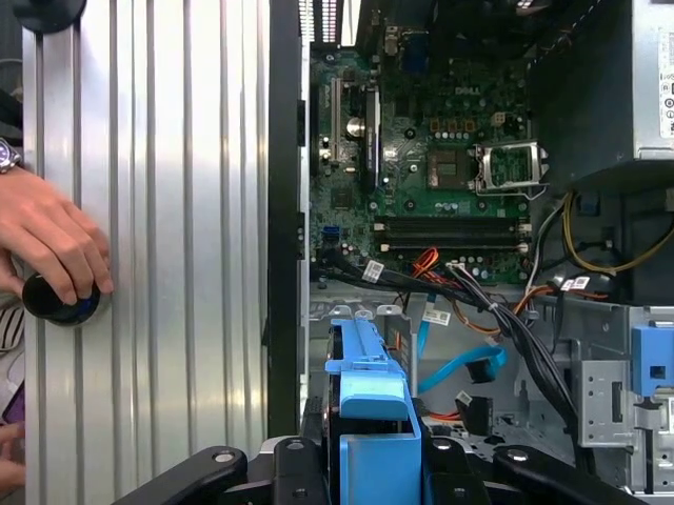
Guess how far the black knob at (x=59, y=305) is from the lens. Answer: 394 mm, roughly.
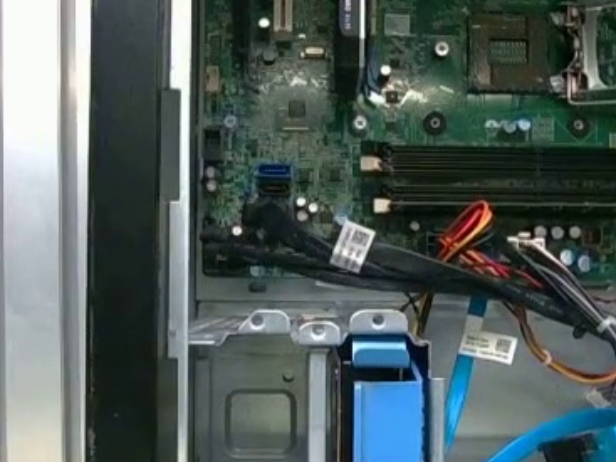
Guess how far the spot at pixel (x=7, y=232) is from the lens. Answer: 362 mm, roughly.
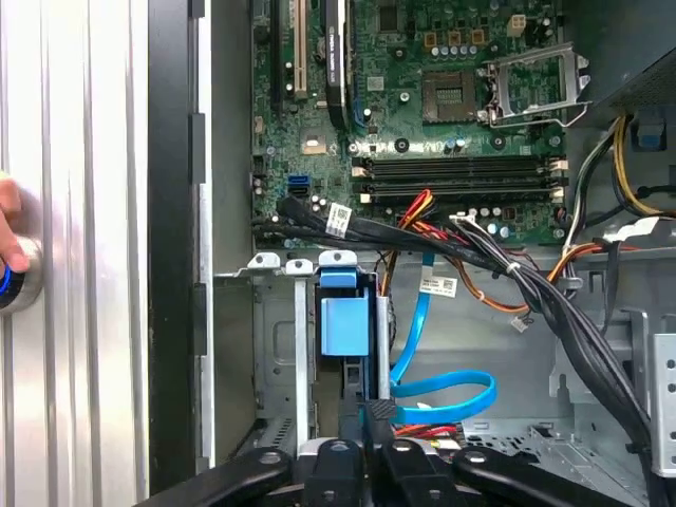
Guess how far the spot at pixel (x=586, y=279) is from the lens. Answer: 280 mm, roughly.
